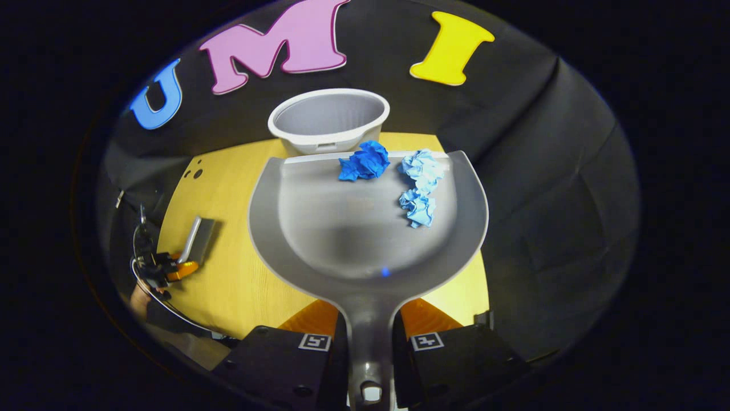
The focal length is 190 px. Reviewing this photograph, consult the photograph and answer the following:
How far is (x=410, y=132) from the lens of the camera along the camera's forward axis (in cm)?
42.8

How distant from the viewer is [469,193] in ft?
0.490

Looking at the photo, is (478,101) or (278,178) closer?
(278,178)

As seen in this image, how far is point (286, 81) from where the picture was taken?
228 millimetres

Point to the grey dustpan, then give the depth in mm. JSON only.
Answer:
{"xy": [353, 240], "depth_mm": 162}

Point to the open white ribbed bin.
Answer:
(329, 119)

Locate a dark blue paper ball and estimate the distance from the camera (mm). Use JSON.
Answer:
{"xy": [365, 161], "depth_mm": 164}

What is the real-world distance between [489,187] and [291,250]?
20.76 inches

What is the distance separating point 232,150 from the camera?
1.240 ft

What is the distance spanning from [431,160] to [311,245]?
0.491 ft

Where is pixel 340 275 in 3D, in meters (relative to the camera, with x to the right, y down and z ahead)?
(-0.021, 0.063, 0.143)

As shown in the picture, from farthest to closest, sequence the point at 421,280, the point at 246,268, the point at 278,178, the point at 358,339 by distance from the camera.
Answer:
the point at 246,268, the point at 278,178, the point at 421,280, the point at 358,339

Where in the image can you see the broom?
(191, 251)

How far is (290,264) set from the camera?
128 mm

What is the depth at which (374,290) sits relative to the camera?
0.123 meters

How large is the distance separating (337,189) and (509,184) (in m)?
0.467

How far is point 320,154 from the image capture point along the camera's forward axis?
0.182 metres

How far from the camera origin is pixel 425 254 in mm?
148

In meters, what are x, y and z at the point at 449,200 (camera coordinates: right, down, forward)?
(0.082, -0.010, 0.166)

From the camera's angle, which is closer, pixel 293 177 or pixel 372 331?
pixel 372 331

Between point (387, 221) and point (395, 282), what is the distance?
6.5 cm
